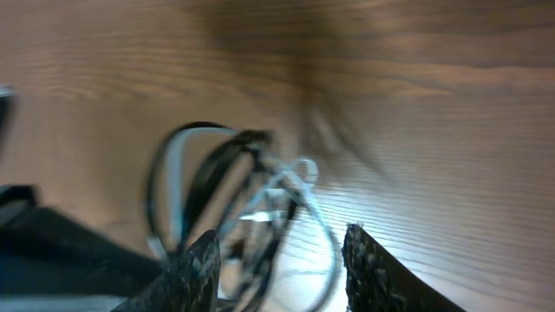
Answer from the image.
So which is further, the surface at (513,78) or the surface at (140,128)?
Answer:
surface at (140,128)
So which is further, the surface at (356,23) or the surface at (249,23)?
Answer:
surface at (249,23)
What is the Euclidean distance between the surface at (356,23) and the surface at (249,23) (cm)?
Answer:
11.4
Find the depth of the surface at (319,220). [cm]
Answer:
29.1
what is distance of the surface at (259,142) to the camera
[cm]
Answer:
31.1
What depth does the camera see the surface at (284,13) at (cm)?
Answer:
28.2
